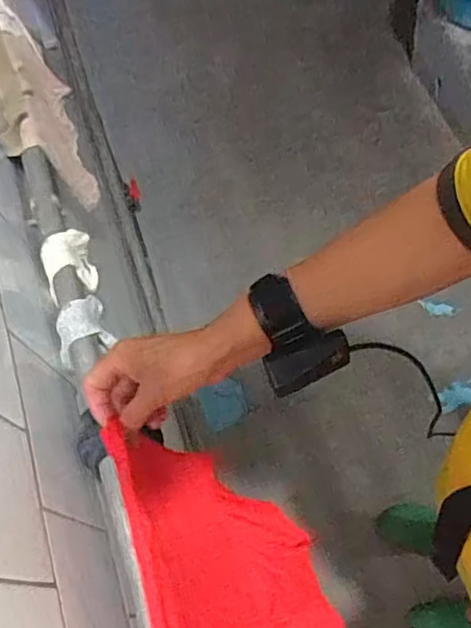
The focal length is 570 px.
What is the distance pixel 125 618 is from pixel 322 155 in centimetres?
146.4

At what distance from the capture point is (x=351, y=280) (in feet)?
1.518

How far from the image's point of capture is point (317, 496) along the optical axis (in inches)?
51.50

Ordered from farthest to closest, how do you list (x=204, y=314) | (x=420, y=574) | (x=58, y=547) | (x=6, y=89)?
(x=204, y=314) > (x=420, y=574) > (x=6, y=89) > (x=58, y=547)

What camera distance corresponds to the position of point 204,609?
541 mm

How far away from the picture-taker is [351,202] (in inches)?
68.20

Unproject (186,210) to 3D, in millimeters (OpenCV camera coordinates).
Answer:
(-136, -294, 1755)

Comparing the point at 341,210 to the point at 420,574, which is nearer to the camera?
the point at 420,574

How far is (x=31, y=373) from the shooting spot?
70.2 cm

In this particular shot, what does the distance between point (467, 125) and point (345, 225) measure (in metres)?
0.431

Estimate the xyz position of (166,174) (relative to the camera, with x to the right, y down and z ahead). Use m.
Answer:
(-0.197, -0.402, 1.787)

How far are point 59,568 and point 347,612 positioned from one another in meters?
0.873

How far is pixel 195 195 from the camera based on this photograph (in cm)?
175.1

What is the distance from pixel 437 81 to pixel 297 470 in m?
1.164

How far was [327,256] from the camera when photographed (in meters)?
0.468

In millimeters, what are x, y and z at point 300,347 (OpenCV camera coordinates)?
(53, 28, 463)

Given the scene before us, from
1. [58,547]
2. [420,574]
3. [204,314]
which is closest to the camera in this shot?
[58,547]

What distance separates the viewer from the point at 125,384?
20.67 inches

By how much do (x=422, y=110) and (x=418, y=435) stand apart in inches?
37.42

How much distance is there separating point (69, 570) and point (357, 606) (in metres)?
0.872

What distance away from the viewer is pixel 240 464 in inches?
53.84

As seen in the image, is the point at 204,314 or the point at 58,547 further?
the point at 204,314

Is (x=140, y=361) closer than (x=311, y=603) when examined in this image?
Yes
